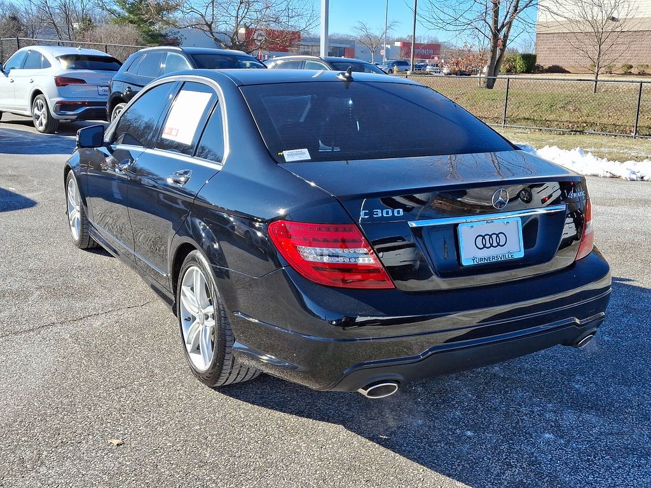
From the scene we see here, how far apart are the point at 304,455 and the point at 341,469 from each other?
18 cm

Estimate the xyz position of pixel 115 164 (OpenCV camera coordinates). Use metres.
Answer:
(-1.41, -0.53, 4.44)

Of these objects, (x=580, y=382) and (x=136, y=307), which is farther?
(x=136, y=307)

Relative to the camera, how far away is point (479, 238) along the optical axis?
2758 millimetres

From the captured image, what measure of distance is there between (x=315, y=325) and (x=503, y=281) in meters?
0.85

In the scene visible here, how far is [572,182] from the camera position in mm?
3086

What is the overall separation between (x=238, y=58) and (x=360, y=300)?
34.9 ft

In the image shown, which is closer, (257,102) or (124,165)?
(257,102)

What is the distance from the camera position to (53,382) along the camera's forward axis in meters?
3.47

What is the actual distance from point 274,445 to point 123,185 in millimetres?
2137

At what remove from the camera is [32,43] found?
34906 millimetres

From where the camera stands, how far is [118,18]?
137ft

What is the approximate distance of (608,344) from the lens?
3.97 metres

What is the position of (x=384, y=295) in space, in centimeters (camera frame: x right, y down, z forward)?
(23, 20, 262)

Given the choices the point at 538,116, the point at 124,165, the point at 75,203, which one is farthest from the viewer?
the point at 538,116

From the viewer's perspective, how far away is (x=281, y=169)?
295 centimetres

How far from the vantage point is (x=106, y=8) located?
41.9 meters

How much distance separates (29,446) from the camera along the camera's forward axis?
2885mm

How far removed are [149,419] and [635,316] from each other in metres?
3.16

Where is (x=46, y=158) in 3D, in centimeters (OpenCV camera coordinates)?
(-459, -140, 1089)

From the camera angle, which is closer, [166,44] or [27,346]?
[27,346]

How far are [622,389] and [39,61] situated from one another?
13.8 metres

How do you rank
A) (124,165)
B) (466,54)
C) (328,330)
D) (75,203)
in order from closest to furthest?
1. (328,330)
2. (124,165)
3. (75,203)
4. (466,54)
